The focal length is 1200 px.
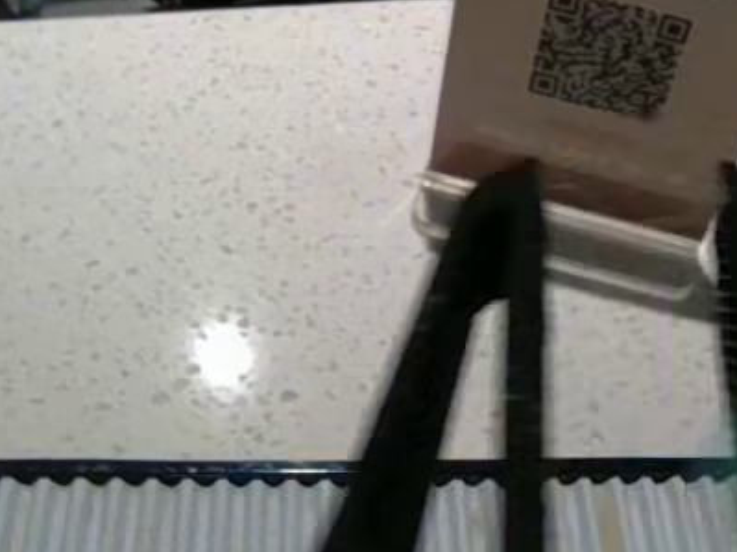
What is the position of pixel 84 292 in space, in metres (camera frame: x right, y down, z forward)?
(-0.088, 0.005, 0.396)

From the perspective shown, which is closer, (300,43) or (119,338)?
(119,338)

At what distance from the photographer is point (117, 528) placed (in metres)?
0.178

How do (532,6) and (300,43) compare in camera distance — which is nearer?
(532,6)

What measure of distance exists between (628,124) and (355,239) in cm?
10.2

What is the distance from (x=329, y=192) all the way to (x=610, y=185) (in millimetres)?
99

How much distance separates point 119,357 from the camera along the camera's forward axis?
1.252 ft

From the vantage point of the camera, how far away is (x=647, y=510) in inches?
7.38

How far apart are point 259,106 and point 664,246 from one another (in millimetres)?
158

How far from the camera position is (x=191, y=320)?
393 mm

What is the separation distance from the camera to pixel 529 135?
1.323 feet

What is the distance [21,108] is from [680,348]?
24.7cm

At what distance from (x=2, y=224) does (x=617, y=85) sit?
8.08 inches

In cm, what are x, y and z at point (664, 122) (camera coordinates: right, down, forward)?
(9.7, -5.0, 38.2)

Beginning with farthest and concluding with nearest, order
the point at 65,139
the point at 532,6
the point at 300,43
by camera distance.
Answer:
the point at 300,43, the point at 65,139, the point at 532,6

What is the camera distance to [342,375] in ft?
1.261

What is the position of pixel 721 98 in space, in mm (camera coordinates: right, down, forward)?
(112, -56, 367)

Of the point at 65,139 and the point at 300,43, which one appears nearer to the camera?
the point at 65,139

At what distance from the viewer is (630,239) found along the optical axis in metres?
0.417

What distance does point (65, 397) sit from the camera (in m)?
0.371

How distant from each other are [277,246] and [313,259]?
0.013m

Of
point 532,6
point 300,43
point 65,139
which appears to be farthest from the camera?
point 300,43

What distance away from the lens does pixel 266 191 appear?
0.430 m
